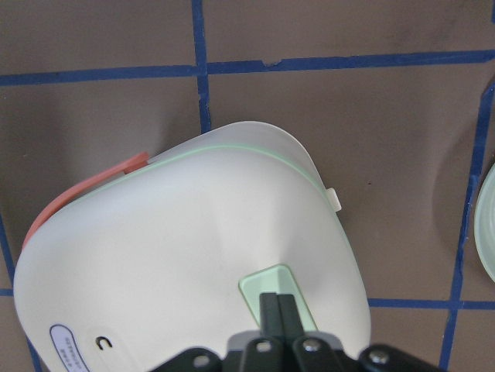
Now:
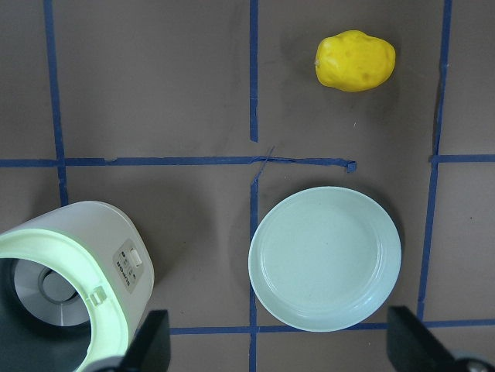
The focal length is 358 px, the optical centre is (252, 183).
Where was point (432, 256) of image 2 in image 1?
out of view
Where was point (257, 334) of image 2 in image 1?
[460, 311]
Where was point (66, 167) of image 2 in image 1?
[209, 76]
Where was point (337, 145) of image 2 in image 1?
out of view
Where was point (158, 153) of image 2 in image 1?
[343, 49]
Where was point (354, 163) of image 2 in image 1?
out of view
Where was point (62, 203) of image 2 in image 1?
[203, 128]
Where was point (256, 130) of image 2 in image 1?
out of view
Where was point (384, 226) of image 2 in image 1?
out of view
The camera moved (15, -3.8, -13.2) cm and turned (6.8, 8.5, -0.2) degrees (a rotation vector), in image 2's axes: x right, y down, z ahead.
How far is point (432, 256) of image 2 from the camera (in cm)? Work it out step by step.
In image 1: out of view, so can't triangulate
Depth ≈ 49.2 cm
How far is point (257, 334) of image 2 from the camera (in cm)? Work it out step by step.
In image 1: (460, 311)
Lens distortion: small
With the camera's turn undone = (460, 311) rotated by (-6.8, -8.5, 0.2) degrees = (402, 351)
Parallax in x = 402 - 257 = 145 px
Pixels from centre = 402 - 252 = 150 px
Depth = (focal length * move right - pixels from centre * move ahead) / parallax = (358 * 15 - 150 * (-13.2)) / 145 = (5370 - (-1980)) / 145 = 7350 / 145 = 50.7 cm
